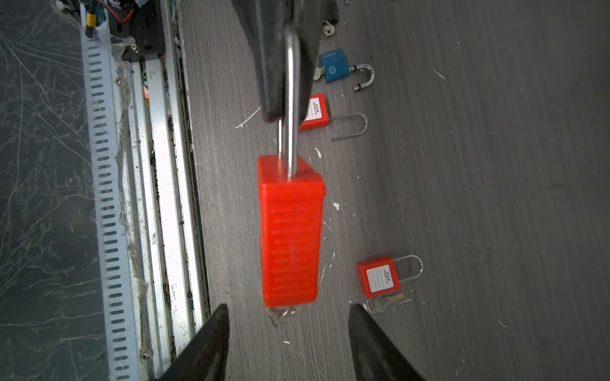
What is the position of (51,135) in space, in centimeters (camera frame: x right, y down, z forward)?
(-33.9, -7.6, 30.0)

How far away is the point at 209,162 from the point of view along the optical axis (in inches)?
12.05

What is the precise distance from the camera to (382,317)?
0.292 m

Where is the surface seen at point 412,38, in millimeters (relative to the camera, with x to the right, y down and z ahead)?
(183, -219, 324)

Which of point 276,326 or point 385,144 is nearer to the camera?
point 276,326

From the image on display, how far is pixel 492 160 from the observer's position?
31.1 cm

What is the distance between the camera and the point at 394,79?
318 mm

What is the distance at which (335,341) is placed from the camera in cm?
28.9

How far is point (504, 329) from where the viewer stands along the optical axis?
11.56 inches

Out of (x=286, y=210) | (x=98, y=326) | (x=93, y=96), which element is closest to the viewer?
(x=286, y=210)

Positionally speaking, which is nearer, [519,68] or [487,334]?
[487,334]

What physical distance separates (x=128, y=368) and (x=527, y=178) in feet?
1.983

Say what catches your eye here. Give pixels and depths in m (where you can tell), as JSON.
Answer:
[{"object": "blurry key", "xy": [280, 315]}, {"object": "table", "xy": [495, 197], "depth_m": 0.307}]

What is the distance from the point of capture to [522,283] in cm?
29.9

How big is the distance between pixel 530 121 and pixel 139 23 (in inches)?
23.17

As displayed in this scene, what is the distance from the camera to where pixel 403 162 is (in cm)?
30.9

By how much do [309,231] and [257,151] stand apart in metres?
0.255

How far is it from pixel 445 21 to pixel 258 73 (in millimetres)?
413
